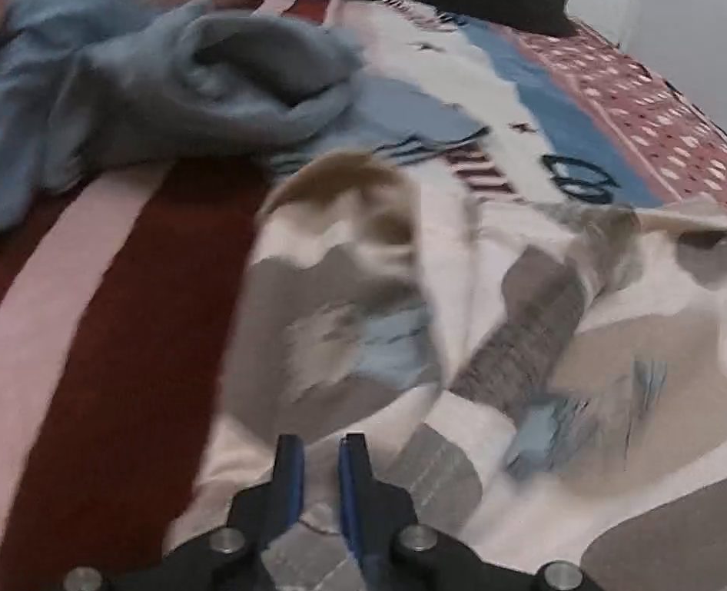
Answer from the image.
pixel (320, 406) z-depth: 150 mm
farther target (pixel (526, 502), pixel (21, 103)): Pixel (21, 103)
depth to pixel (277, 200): 209 mm
